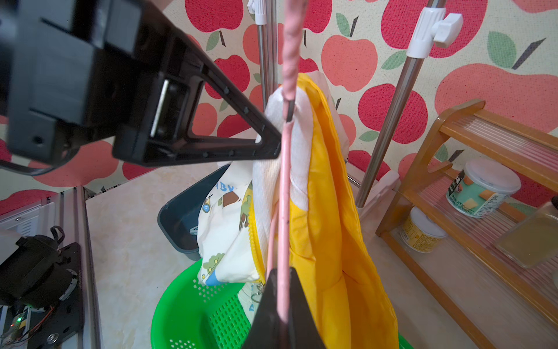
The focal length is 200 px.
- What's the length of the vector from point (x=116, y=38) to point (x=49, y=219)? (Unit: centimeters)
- 72.9 centimeters
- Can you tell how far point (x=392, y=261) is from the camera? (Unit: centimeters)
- 43.5 centimeters
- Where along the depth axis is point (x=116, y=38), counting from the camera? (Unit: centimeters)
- 7.4 centimeters
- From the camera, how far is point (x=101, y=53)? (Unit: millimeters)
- 73 millimeters
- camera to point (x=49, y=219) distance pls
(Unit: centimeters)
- 51.8 centimeters
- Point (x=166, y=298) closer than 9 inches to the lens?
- no
